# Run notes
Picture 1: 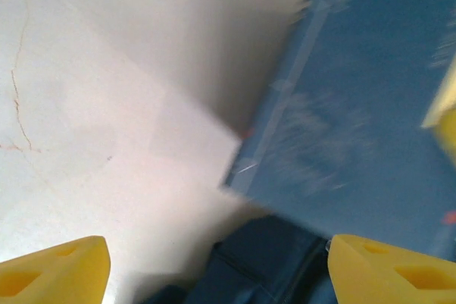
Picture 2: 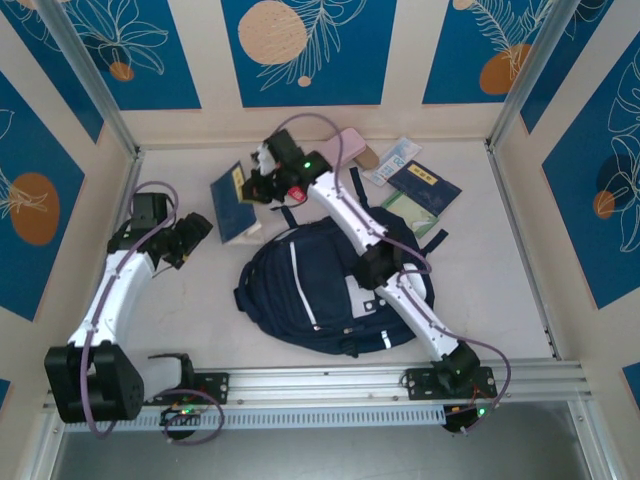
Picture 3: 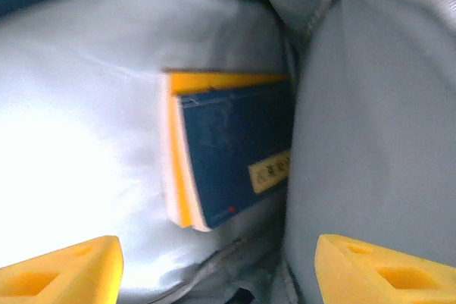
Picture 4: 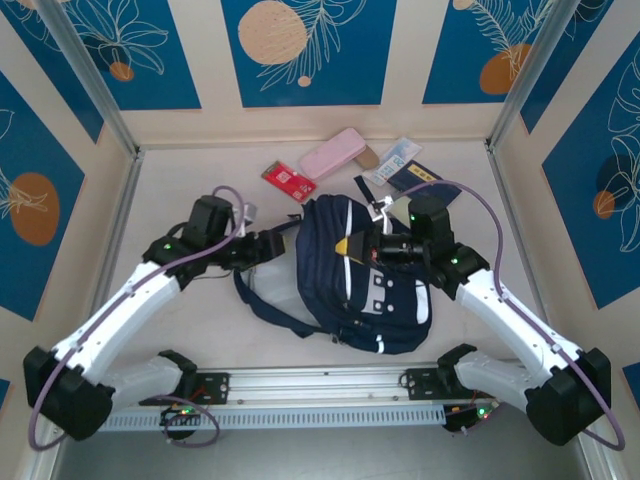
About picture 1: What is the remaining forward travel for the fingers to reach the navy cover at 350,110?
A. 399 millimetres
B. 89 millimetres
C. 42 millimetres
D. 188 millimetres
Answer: B. 89 millimetres
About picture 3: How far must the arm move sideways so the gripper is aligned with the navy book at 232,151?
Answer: 14 millimetres to the right.
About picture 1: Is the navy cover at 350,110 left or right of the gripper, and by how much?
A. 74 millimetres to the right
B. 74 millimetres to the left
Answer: A. 74 millimetres to the right
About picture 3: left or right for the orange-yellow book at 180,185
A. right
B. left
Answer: B. left
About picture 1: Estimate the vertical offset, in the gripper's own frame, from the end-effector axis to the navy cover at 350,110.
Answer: 12 millimetres up.
